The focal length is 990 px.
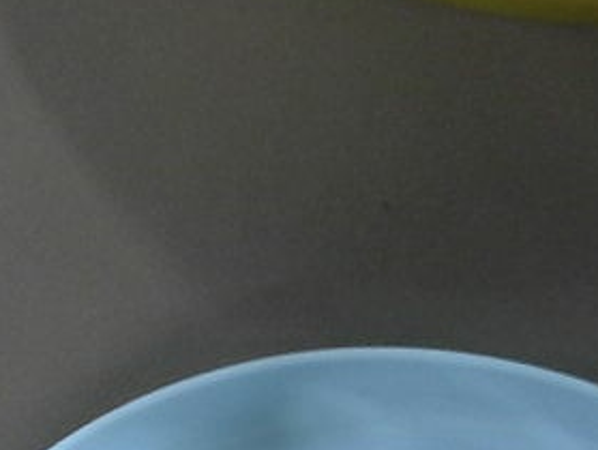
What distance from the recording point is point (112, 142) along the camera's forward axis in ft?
0.60

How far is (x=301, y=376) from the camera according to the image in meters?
0.15

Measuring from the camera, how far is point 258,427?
0.16 meters

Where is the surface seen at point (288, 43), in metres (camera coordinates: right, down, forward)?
(-0.002, -0.032, 0.182)

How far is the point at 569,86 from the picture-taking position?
175 mm

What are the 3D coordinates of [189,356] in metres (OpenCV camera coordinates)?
(-0.020, 0.024, 0.176)

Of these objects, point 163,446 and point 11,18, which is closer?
point 163,446

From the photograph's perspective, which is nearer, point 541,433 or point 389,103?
point 541,433

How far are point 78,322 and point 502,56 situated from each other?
0.09 m

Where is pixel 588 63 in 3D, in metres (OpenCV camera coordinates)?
(0.049, -0.027, 0.176)

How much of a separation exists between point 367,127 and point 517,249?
1.32 inches

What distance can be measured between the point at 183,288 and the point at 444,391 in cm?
5.1

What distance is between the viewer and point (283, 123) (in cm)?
18.0

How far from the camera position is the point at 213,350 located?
176 mm

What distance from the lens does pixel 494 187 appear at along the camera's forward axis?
0.17 meters

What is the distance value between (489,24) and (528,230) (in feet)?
0.12

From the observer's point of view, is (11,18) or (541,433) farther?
(11,18)

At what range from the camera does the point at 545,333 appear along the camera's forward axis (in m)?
0.17

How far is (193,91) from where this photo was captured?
0.599 ft

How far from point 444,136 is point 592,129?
25 mm
